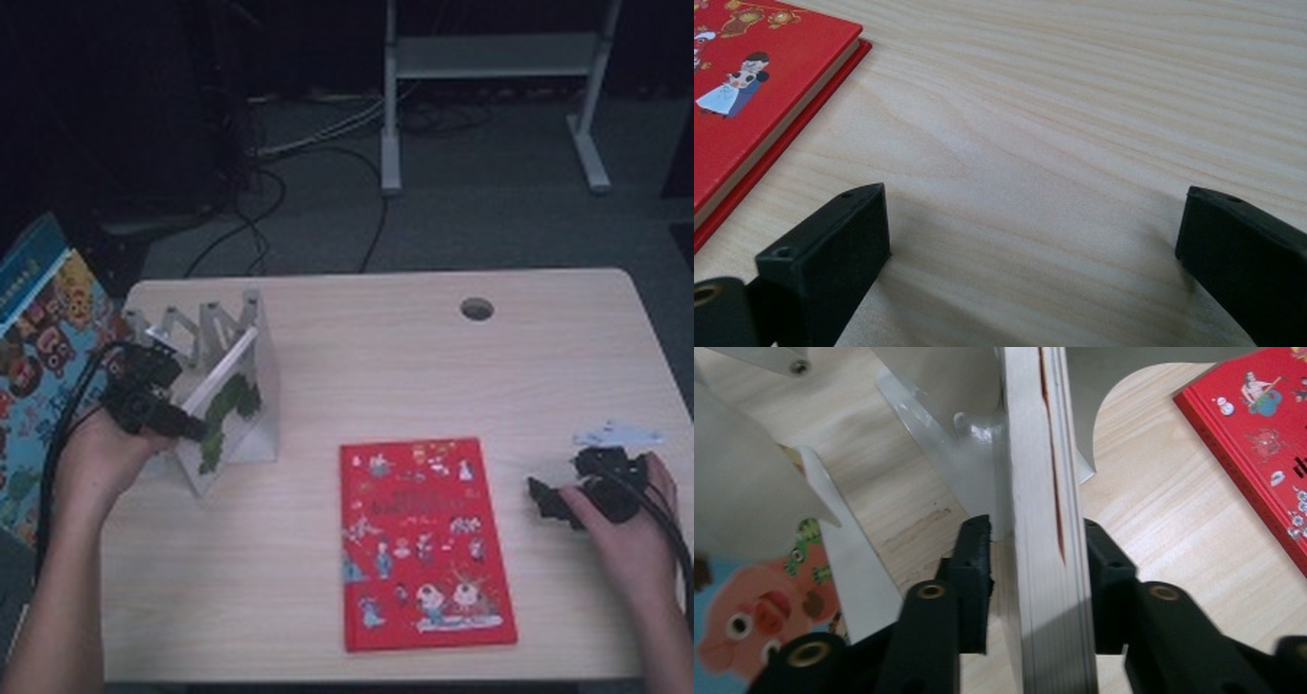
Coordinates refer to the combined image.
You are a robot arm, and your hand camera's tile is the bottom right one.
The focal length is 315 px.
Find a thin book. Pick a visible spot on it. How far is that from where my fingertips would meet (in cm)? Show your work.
Where the fingertips would meet: at (1027, 541), depth ≈ 11.4 cm
Thin book: at (1044, 527), depth ≈ 7.6 cm
Forward = object depth - fingertip depth = 7.6 - 11.4 = -3.8 cm
Right of the fingertips ≈ 0.1 cm
Down from the fingertips ≈ -0.6 cm
Total distance = sqrt(forward^2 + right^2 + down^2) = sqrt((-3.8)^2 + 0.1^2 + (-0.6)^2) = 3.8 cm
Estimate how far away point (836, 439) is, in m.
0.196
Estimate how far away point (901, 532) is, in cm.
19.2
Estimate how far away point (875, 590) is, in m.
0.186
